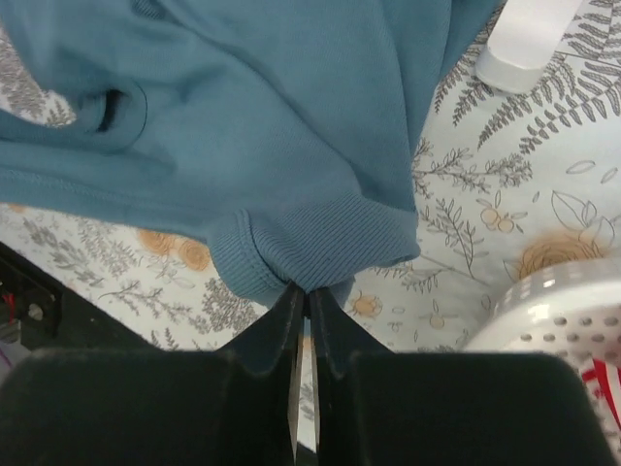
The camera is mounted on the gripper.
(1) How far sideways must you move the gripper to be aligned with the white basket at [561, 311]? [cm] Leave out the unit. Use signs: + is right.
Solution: 9.2
